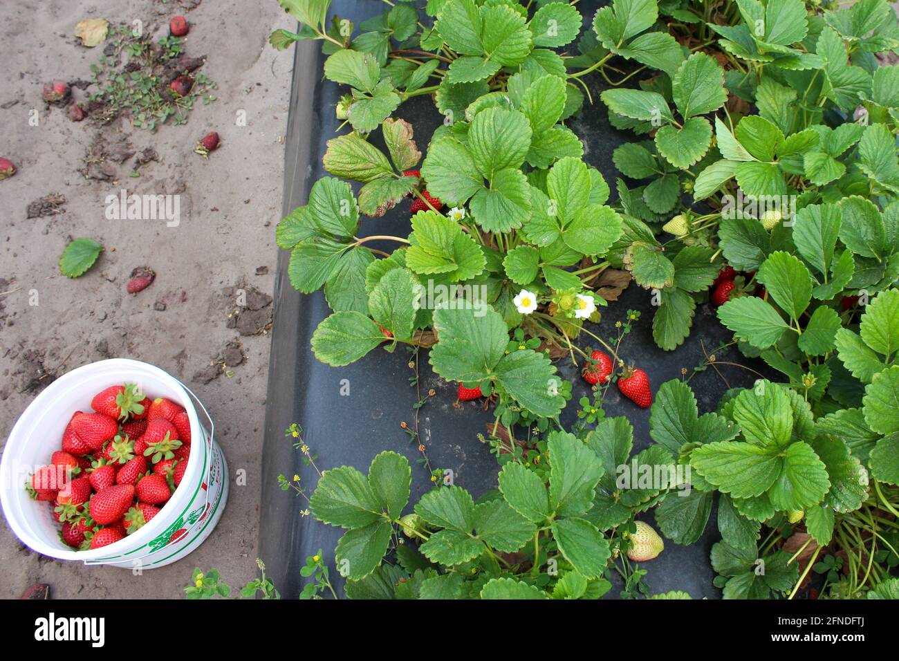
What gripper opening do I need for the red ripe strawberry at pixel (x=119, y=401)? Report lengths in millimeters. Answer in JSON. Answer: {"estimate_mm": 30}
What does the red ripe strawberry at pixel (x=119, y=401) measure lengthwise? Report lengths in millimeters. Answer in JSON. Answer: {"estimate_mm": 47}
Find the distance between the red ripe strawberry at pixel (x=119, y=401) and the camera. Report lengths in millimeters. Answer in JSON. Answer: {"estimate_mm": 829}
